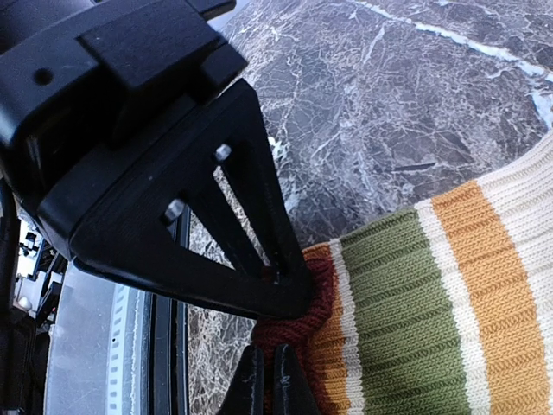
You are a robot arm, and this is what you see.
the spot at pixel (x=352, y=173) camera depth	124 mm
est. distance the spot at pixel (x=231, y=335) to the spot at pixel (x=111, y=239)	100 mm
nearest pick (the spot at pixel (x=480, y=291), the spot at pixel (x=305, y=313))	The spot at pixel (x=480, y=291)
